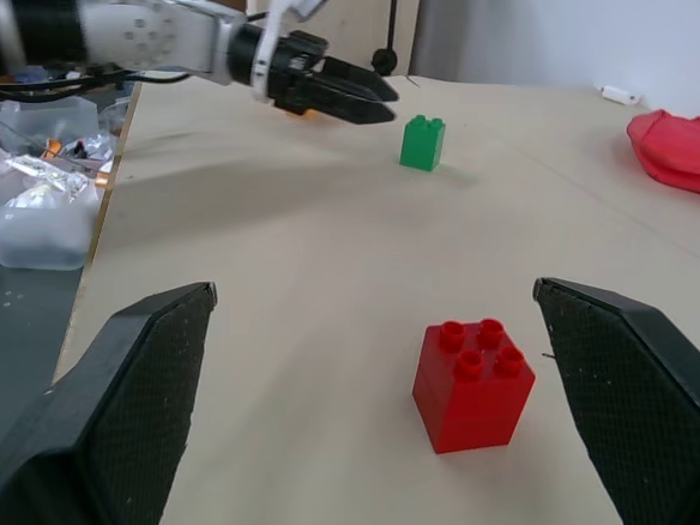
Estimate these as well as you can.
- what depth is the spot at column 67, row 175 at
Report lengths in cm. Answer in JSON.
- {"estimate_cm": 125.2}
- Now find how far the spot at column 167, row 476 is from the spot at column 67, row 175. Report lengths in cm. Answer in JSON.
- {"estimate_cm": 140.5}
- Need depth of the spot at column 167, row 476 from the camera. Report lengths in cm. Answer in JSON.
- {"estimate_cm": 7.5}
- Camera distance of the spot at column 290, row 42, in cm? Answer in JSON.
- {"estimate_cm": 35.7}
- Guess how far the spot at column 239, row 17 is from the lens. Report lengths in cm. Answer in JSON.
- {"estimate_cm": 36.0}
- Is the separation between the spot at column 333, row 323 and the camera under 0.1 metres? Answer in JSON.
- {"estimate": false}
